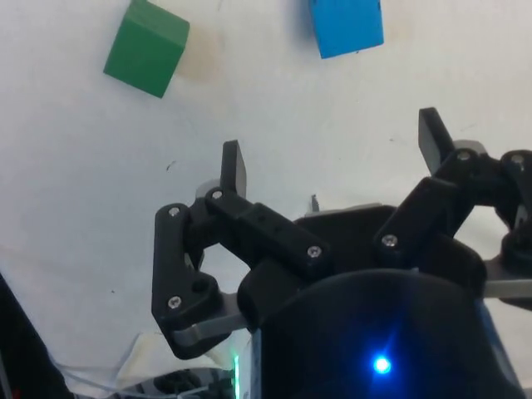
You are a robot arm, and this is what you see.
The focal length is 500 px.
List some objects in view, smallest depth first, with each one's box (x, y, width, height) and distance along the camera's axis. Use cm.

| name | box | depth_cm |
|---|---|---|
| blue cube | [309, 0, 75, 58] | 38.1 |
| green cube | [104, 0, 86, 98] | 38.6 |

